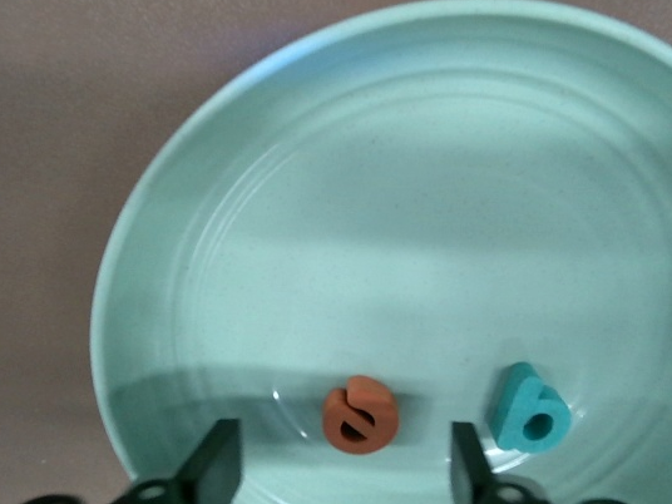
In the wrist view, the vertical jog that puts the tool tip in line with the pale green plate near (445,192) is 8.3 centimetres up.
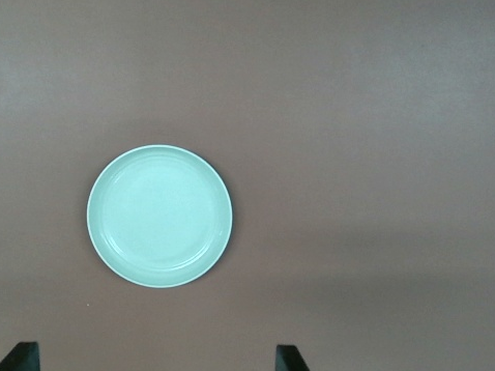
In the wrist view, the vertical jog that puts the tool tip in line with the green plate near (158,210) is 0.8 centimetres up.
